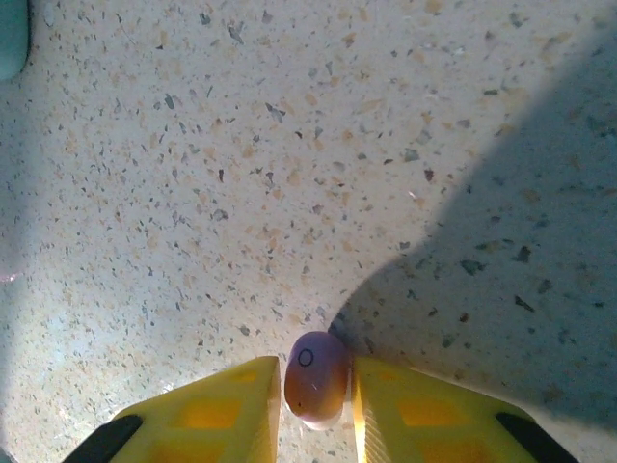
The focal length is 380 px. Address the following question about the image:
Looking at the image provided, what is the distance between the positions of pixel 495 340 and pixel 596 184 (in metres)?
0.04

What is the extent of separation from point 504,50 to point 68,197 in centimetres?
16.5

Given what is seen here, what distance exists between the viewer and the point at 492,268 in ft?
0.25

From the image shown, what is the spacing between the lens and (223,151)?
0.11 meters

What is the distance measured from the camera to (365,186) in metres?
0.09

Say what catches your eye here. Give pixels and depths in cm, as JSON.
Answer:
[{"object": "table", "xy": [289, 145], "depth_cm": 9.6}, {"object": "pink earbud", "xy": [313, 381], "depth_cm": 9.0}]

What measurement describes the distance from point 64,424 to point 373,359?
21.1 cm

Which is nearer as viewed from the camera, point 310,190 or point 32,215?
point 310,190

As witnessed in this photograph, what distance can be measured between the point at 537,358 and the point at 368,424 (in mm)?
38

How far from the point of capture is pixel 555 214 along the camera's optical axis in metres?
0.07

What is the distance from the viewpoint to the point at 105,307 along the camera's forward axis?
0.16 meters

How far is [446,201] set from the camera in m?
0.08

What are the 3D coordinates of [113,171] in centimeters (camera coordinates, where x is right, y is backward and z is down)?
(-7.2, -13.8, -2.4)

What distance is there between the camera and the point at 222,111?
105 millimetres

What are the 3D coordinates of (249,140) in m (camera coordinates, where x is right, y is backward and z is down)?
(-0.016, -0.103, -0.026)

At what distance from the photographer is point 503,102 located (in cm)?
7.0

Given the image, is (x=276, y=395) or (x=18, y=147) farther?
(x=18, y=147)
